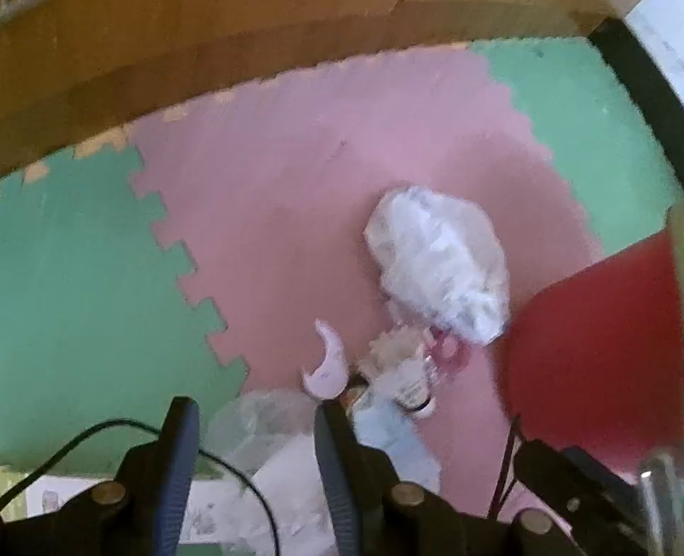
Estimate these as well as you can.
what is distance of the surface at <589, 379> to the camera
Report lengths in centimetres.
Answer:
31.6 cm
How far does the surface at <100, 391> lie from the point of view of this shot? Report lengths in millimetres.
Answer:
306 mm
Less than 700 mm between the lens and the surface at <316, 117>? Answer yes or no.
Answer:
Yes
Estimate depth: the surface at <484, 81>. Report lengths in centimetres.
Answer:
59.0 cm
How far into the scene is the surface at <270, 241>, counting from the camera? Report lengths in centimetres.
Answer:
39.6 cm
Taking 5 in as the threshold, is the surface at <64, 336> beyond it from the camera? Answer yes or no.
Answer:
Yes
